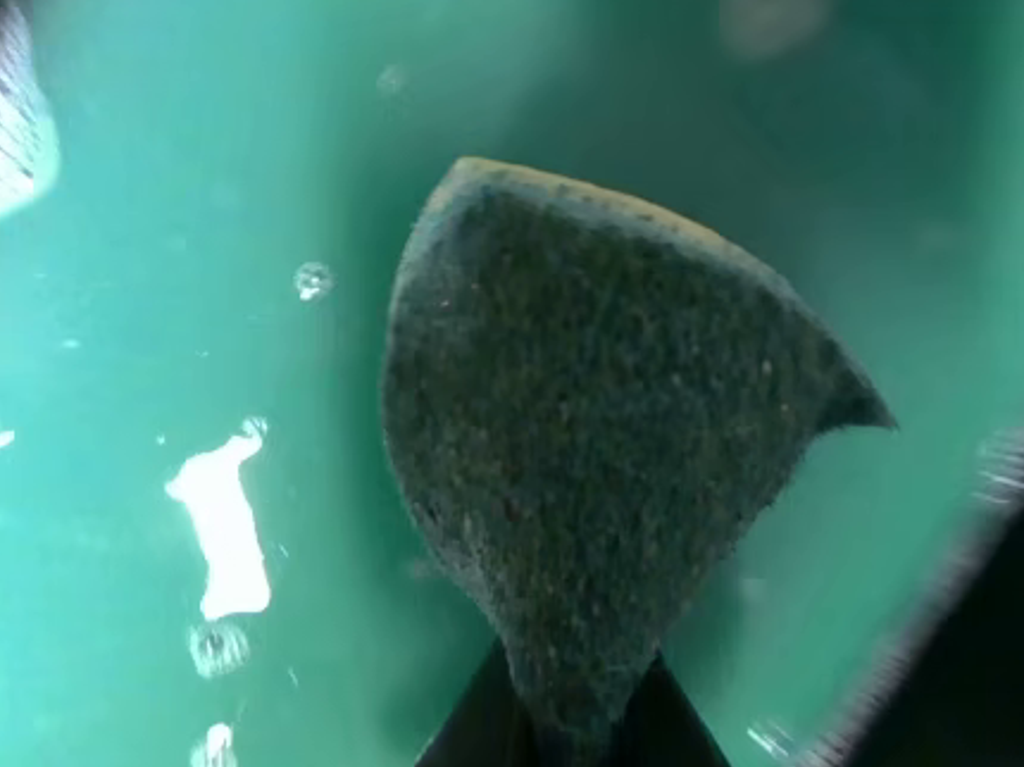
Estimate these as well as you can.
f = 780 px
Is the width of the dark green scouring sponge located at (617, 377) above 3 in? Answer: Nope
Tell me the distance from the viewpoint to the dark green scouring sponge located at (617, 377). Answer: About 7.7 cm
